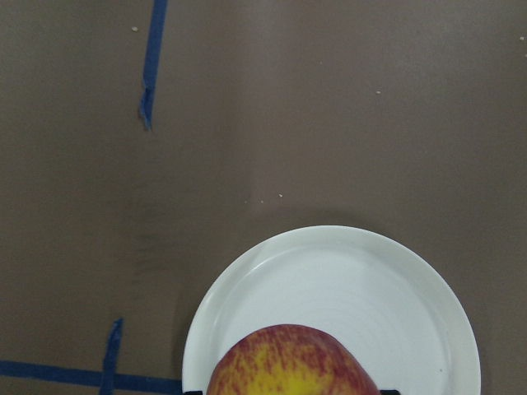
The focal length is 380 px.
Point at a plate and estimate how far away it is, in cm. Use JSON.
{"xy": [344, 281], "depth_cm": 27.0}
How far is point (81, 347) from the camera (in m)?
0.272
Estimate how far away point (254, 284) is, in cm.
27.0
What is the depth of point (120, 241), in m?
0.282
